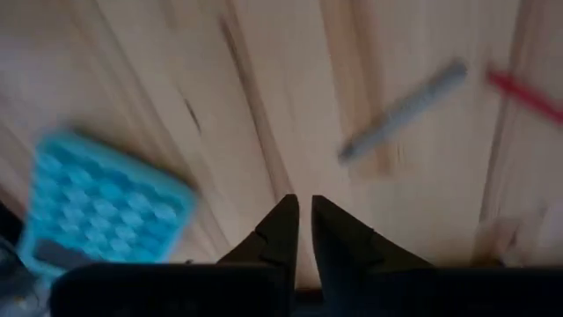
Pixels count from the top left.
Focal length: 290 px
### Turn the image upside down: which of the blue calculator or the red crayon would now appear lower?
the red crayon

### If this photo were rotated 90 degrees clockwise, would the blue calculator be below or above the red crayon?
above

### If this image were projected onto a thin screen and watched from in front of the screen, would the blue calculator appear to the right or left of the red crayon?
left

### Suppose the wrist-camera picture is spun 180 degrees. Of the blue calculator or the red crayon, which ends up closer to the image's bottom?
the red crayon

